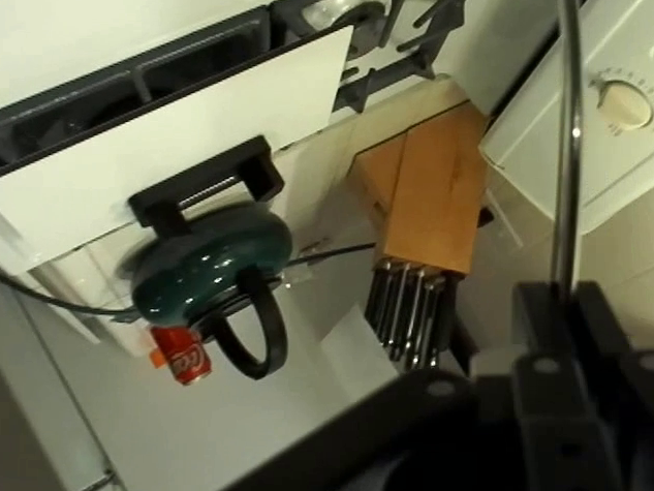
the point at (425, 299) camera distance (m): 1.02
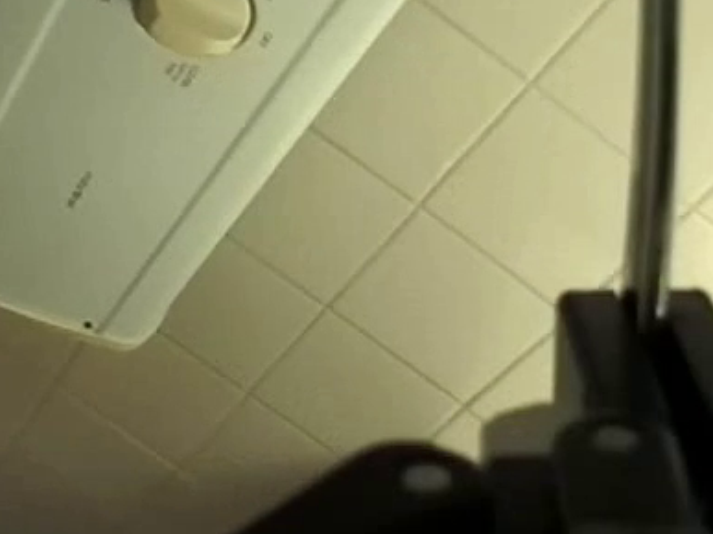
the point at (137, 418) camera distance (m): 1.00
